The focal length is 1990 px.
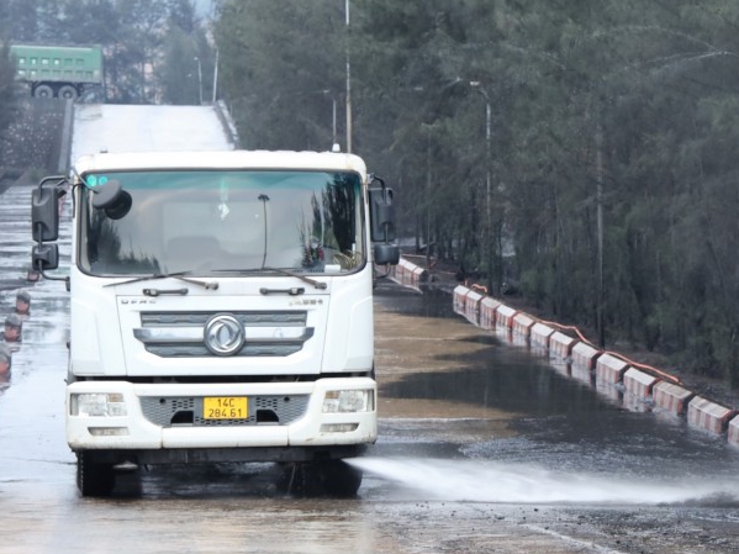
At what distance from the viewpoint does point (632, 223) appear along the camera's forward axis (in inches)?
1575

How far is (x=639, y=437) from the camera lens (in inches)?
1053

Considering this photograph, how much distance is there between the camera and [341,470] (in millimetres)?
18095

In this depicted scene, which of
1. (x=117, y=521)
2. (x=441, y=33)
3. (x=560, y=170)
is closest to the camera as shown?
(x=117, y=521)

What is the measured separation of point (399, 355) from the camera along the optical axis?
38.1 m

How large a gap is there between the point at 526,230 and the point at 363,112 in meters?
24.4

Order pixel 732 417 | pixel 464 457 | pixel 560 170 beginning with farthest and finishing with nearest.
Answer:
pixel 560 170 → pixel 732 417 → pixel 464 457

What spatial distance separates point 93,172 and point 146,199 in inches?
19.8

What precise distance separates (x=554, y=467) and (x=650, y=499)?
157 inches

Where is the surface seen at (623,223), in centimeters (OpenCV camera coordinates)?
(538, -112, 4251)

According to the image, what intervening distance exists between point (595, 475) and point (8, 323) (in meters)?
22.5

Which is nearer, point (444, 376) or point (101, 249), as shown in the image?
point (101, 249)

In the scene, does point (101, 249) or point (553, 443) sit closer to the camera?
point (101, 249)

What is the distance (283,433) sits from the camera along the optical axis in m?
16.2

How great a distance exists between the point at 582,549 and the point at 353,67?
54.6m

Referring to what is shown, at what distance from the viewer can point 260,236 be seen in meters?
16.2

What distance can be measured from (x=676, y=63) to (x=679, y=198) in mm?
5044

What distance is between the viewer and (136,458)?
16.4 meters

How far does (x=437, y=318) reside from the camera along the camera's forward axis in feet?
157

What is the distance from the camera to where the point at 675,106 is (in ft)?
120

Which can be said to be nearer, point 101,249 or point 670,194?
point 101,249

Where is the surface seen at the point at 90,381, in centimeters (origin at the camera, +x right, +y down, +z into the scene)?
(-228, 86, 1615)

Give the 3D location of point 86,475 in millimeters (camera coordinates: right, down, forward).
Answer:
(-2457, 1727, 17175)
